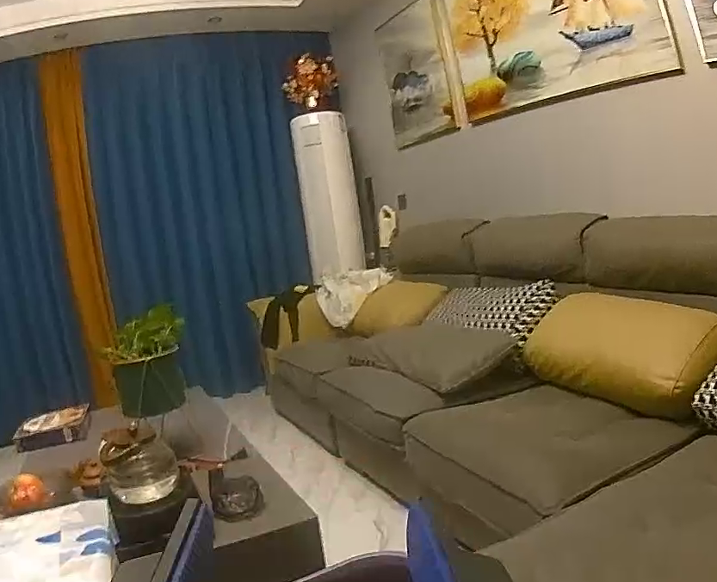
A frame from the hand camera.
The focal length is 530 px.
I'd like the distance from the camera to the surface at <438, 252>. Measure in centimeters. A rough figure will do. 259 centimeters
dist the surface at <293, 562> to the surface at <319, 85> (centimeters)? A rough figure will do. 301 centimeters
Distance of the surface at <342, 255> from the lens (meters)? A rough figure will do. 3.29 meters
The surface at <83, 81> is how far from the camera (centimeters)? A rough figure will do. 290 centimeters
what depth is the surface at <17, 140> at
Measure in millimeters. 2728 millimeters
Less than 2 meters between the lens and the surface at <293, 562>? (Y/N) Y
